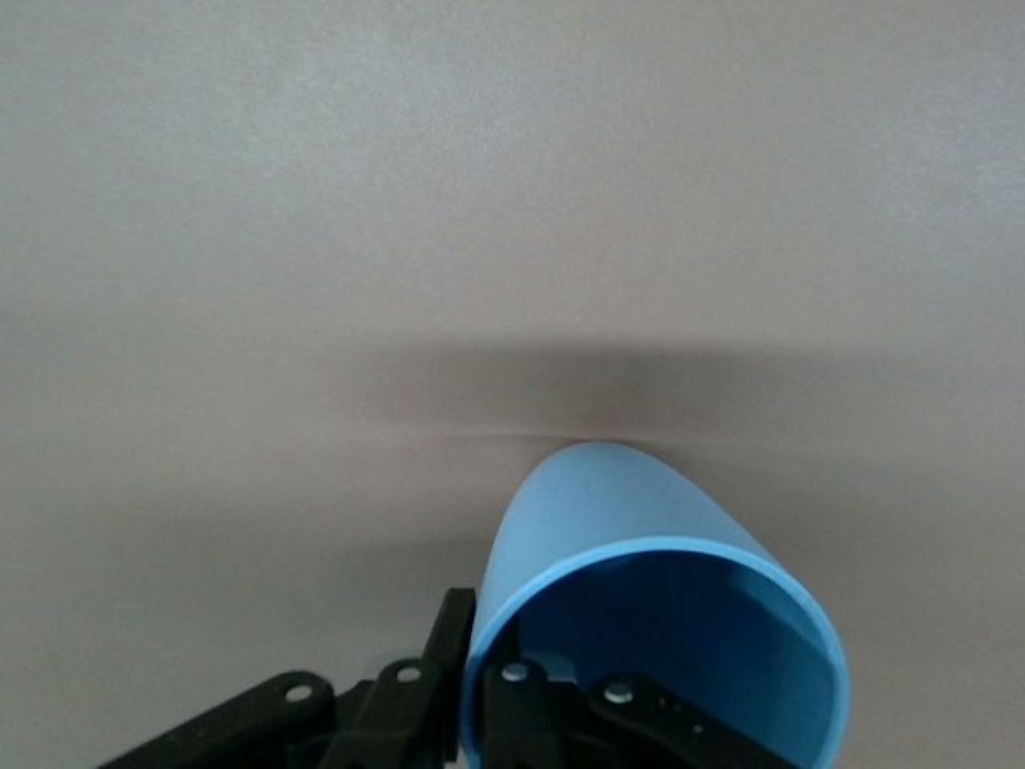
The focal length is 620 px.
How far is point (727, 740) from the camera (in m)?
0.10
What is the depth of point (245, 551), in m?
0.22
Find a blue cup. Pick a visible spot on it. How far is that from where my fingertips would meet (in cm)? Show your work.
Where the fingertips would meet: pixel (478, 626), depth ~ 16.4 cm
Blue cup: pixel (620, 569), depth ~ 21.9 cm
Ahead = object depth - fingertip depth = 21.9 - 16.4 = 5.5 cm
Right of the fingertips ~ 4.7 cm
Down from the fingertips ~ 0.1 cm
Straight-line distance = sqrt(ahead**2 + right**2 + down**2) = sqrt(5.5**2 + 4.7**2 + 0.1**2) = 7.2 cm
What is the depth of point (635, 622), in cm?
20.3
